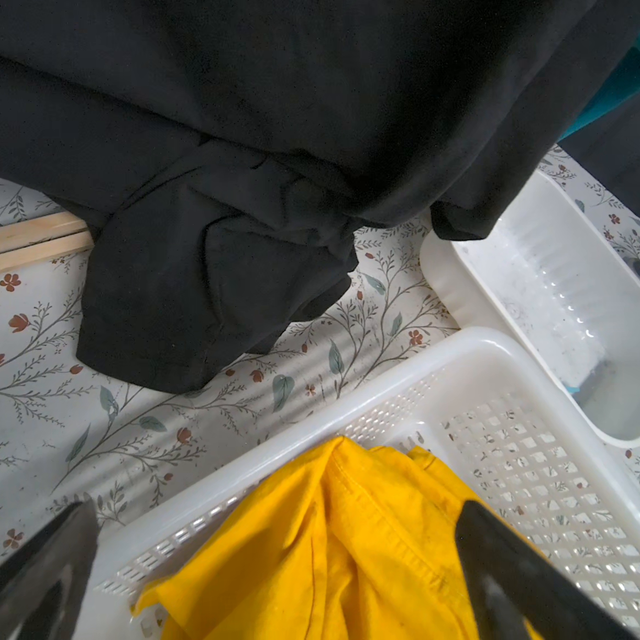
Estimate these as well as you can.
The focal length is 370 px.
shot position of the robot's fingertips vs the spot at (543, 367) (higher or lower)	lower
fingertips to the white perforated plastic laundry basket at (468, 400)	10 inches
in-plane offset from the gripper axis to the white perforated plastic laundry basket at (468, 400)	right 6 inches, then down 4 inches
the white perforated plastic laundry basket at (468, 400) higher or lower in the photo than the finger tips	higher
